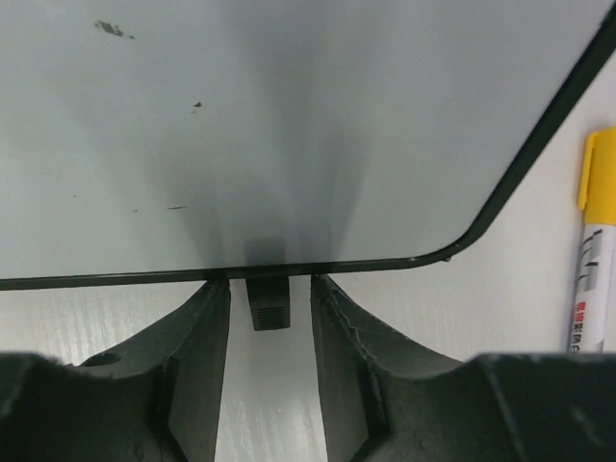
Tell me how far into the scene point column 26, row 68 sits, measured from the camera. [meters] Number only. 0.069
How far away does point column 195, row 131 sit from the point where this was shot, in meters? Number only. 0.084
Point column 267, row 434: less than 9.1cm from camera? No
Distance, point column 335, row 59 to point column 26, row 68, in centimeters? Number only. 5.5
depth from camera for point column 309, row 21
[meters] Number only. 0.069
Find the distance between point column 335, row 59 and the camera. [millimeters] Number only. 74
